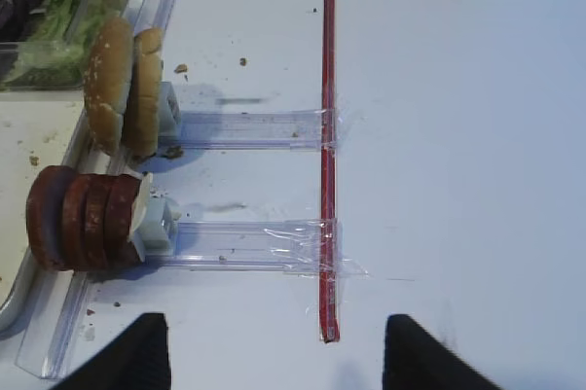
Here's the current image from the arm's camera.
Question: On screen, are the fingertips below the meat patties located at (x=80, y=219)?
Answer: Yes.

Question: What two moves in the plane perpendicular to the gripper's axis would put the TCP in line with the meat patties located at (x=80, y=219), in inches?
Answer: Aligning the claw with the meat patties located at (x=80, y=219) in the tool frame takes 4.2 inches to the left and 0.8 inches down.

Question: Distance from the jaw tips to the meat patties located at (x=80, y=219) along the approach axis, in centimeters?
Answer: Around 14.2 centimeters to go.

